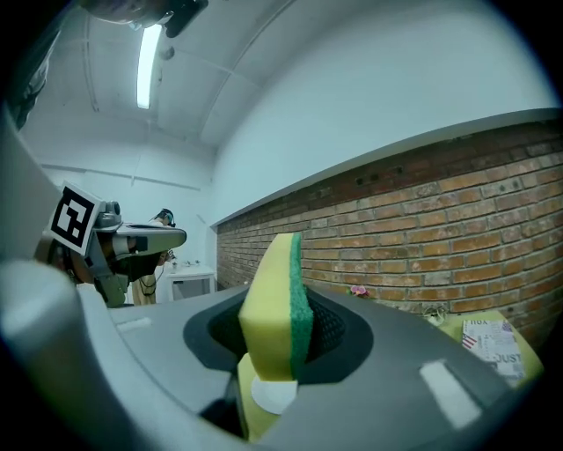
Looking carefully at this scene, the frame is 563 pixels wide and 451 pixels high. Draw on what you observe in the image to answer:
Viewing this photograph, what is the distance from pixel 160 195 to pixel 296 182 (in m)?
2.28

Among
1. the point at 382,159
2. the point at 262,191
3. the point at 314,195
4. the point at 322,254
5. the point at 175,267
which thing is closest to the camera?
the point at 382,159

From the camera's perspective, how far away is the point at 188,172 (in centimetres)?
204.7

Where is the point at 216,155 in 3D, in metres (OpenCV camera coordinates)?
(-1.318, -1.319, 2.389)

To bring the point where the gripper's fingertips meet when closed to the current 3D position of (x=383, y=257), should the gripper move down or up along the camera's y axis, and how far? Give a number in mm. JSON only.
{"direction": "down", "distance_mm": 105}

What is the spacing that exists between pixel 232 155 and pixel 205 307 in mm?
1878

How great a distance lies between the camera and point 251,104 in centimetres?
141.6

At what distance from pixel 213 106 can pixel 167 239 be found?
239.2cm

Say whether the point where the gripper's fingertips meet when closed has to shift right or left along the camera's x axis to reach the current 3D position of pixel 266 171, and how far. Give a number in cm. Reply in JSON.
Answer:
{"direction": "left", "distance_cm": 10.2}

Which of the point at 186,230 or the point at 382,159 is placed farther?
the point at 186,230

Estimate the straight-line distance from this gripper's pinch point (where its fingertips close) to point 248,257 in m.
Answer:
1.28

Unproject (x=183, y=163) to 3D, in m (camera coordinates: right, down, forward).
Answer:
(-1.790, -1.038, 1.989)

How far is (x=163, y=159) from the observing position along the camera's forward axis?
1.74 metres

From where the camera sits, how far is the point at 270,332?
65mm

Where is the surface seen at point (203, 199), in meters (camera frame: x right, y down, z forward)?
(-1.413, -0.379, 2.190)

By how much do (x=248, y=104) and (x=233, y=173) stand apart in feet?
3.57

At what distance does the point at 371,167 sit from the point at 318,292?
26.78 inches

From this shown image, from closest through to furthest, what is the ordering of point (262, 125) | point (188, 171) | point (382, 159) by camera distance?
1. point (382, 159)
2. point (262, 125)
3. point (188, 171)

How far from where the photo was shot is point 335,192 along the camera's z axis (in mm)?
685

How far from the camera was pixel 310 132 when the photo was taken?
2.155 feet

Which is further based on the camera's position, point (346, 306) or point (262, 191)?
point (262, 191)

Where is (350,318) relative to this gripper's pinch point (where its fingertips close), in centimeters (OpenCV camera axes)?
(4.3, -0.1, -5.0)

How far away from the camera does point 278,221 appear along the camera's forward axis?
101.7cm

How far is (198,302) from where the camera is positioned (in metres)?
0.07

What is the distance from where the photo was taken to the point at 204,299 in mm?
70

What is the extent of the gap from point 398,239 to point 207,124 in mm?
2855

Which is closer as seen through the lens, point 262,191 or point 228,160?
point 262,191
